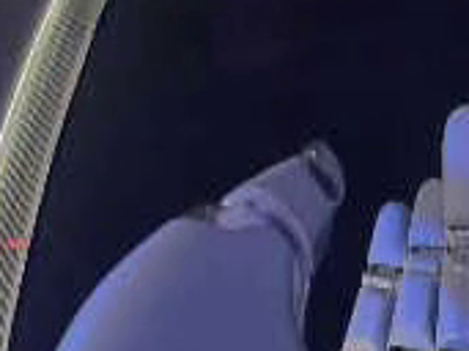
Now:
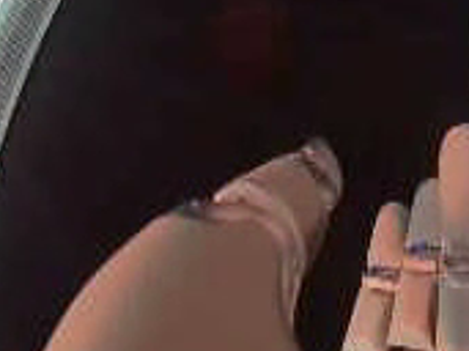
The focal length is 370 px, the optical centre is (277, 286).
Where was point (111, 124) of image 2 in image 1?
[145, 182]
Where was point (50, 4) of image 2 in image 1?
[74, 66]
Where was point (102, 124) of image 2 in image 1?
[136, 183]
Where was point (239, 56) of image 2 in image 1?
[268, 98]
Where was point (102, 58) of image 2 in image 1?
[131, 116]
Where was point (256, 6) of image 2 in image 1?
[280, 44]
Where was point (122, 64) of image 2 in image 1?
[150, 119]
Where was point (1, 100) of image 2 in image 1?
[34, 166]
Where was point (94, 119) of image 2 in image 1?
[128, 178]
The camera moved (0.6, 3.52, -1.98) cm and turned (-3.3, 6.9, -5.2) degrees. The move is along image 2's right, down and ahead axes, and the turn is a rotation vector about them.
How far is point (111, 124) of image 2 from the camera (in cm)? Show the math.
In image 1: (145, 182)
Lens distortion: too large to triangulate
Depth by eye ≈ 91.1 cm
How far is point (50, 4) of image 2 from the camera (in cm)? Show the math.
In image 1: (74, 66)
Lens distortion: too large to triangulate
Depth by eye ≈ 114.4 cm
